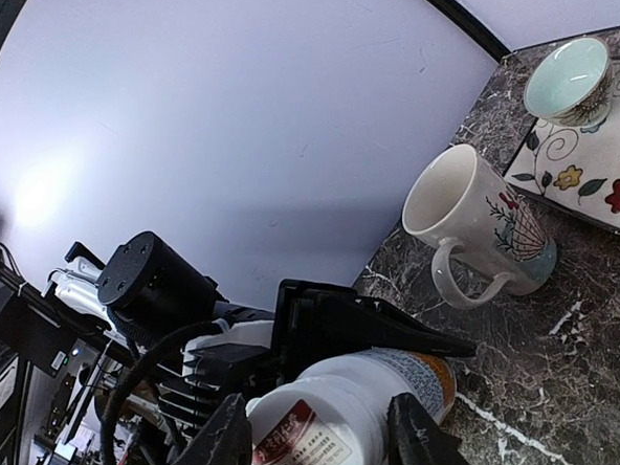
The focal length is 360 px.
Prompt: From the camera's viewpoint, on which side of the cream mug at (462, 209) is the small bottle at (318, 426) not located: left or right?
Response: Right.

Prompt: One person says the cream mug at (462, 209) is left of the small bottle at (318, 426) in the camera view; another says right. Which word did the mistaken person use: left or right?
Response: Left.

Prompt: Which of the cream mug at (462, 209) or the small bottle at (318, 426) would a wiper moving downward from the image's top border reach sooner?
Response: The cream mug.

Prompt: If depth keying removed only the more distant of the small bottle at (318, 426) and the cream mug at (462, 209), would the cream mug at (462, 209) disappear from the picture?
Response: Yes.

